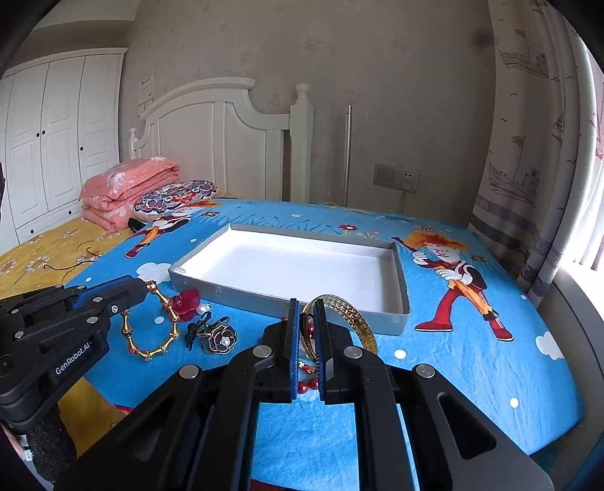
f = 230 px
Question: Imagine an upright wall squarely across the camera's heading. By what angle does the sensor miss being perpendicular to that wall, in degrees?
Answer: 63

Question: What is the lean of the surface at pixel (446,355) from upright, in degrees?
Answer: 90

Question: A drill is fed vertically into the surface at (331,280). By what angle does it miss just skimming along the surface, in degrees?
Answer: 89

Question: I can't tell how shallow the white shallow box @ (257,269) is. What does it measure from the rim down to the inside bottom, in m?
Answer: 0.028

